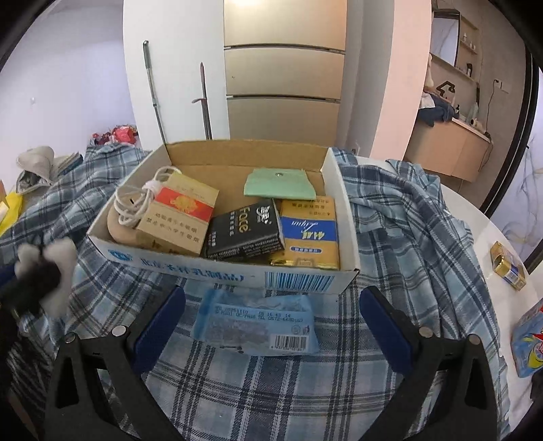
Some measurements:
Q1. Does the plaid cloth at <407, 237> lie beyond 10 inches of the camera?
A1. no

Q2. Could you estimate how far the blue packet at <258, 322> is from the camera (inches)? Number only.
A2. 4.6

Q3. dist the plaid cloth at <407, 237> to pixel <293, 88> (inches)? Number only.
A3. 33.0

